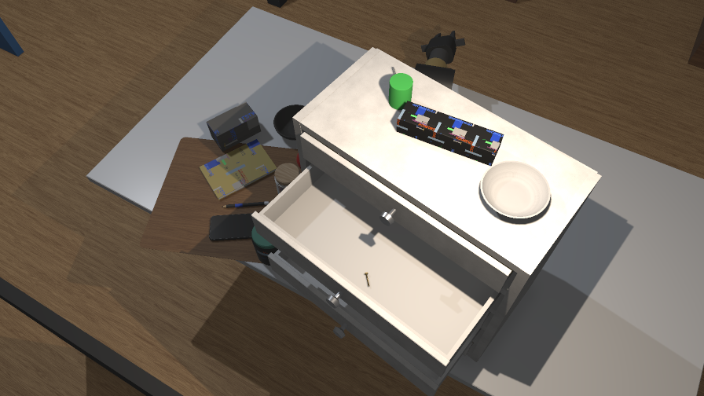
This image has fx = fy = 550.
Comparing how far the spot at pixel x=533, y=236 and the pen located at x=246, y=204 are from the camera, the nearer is the spot at pixel x=533, y=236.
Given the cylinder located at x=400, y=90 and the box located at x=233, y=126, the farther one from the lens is the box.
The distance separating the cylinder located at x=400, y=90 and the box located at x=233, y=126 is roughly 0.7 m.
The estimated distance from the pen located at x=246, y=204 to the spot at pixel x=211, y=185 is 0.1 m.
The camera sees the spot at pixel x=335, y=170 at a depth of 1.0 m.
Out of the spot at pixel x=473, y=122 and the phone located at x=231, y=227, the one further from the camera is the phone located at x=231, y=227.
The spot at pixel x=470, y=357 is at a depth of 1.3 m.
